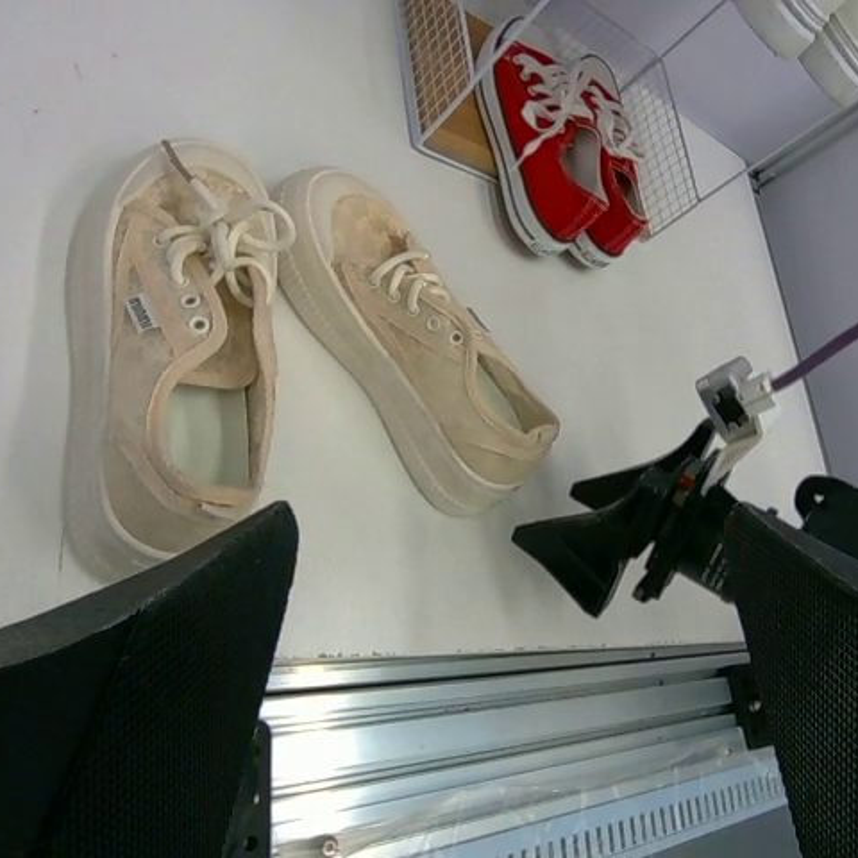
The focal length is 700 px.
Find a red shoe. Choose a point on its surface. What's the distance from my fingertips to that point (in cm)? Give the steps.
Where the fingertips would meet: pixel (509, 519), depth ≈ 14.9 cm
Red shoe: pixel (537, 115), depth ≈ 60.2 cm
Ahead = object depth - fingertip depth = 60.2 - 14.9 = 45.3 cm
Right of the fingertips ≈ 1.3 cm
Down from the fingertips ≈ -29.2 cm
Distance = sqrt(ahead^2 + right^2 + down^2) = sqrt(45.3^2 + 1.3^2 + (-29.2)^2) = 53.9 cm
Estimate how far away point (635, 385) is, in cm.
67.2
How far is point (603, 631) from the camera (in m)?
0.537
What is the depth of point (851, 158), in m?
1.031
